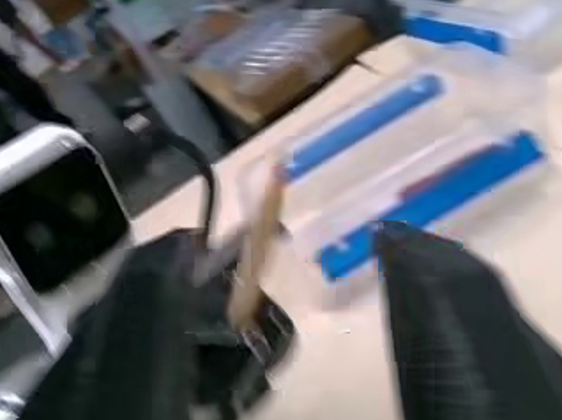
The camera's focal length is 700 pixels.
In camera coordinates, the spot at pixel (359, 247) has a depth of 40 centimeters.
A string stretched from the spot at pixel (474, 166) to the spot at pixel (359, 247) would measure 8 centimeters.
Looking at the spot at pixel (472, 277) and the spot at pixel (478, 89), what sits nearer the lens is the spot at pixel (472, 277).
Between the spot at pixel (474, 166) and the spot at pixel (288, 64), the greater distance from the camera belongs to the spot at pixel (288, 64).
